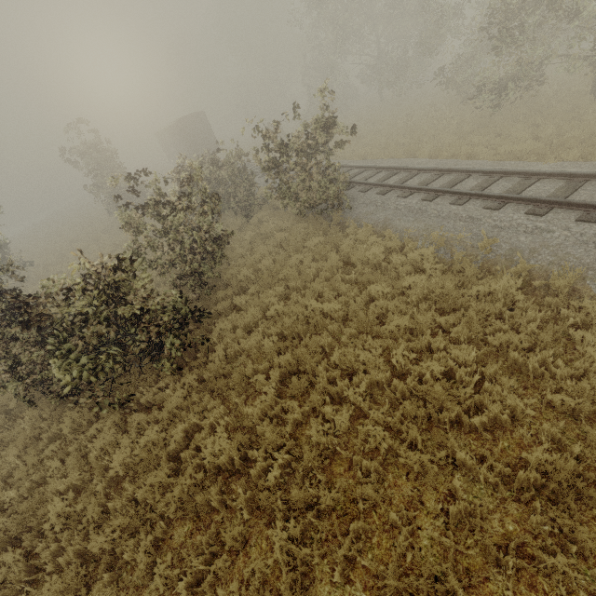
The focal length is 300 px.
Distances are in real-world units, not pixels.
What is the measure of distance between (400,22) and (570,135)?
20.1 meters

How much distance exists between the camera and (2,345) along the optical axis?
6879 mm

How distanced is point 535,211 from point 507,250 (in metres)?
1.48

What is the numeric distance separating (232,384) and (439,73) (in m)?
21.9

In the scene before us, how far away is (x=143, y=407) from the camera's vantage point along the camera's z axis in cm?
735

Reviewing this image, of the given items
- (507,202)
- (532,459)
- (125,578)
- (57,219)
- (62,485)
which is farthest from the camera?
(57,219)

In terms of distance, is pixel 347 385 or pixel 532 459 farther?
pixel 347 385

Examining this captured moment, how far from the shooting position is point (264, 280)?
370 inches

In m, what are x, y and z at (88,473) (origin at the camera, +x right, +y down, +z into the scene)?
(-4.20, 3.53, 5.99)

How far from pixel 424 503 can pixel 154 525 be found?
4.27m

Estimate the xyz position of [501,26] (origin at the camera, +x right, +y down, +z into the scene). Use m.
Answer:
(7.73, -10.31, 11.32)

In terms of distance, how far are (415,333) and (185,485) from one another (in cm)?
518

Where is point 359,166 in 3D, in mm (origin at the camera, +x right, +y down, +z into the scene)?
(2979, -6339, 14336)

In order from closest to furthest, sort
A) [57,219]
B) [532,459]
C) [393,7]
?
[532,459] < [393,7] < [57,219]

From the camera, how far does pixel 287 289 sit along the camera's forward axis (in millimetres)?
9367

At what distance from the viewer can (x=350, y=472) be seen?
15.6 ft

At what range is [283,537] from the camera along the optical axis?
4.02 m

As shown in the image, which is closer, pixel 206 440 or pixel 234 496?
pixel 234 496

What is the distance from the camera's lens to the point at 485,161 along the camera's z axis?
11.0 meters

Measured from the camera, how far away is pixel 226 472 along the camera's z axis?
17.8ft

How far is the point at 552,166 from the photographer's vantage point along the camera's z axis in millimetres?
9195

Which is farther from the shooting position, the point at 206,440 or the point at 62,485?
the point at 62,485
